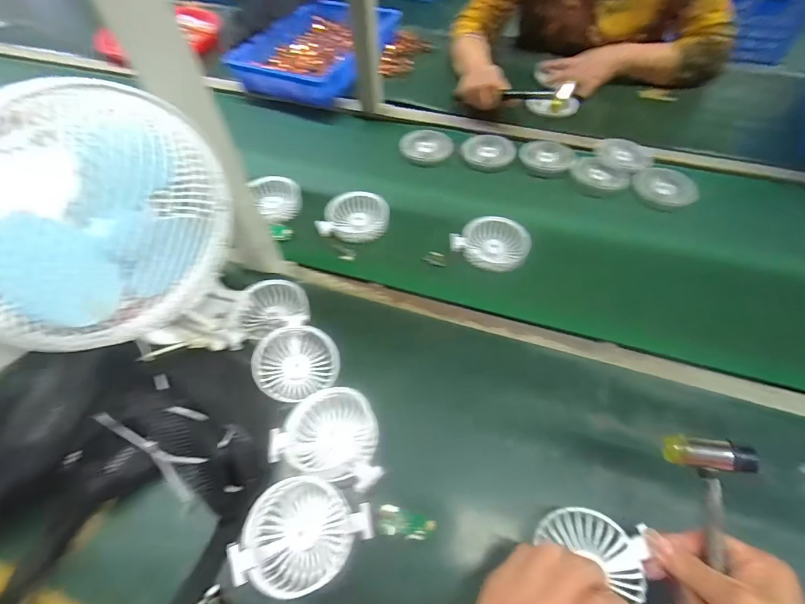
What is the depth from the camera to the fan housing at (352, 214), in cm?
59.0
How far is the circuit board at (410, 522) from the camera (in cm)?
37.1
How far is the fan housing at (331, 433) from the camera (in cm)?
39.7
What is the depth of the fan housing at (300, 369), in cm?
43.9
